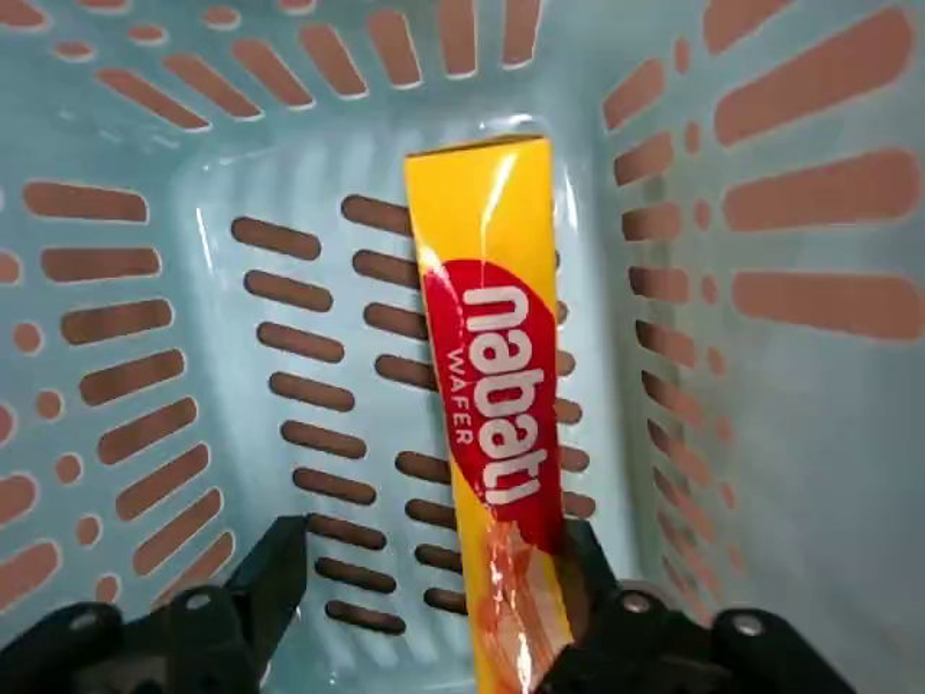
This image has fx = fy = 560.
### How far to go forward till I'm level with the basket at x=217, y=360? In centimetres, please.
approx. 8.0 cm

### Move the end effector until it points at the basket at x=217, y=360 — how far in each direction, sideways and vertical? In centimetres, please.
left by 9.6 cm / up by 3.8 cm

### The packet at x=480, y=195 sits on which side of the fingers, left or right?
right

### As viewed from the wrist camera, by how much is the packet at x=480, y=195 above or below the gripper's line? In centimetres, please.
up by 9.0 cm

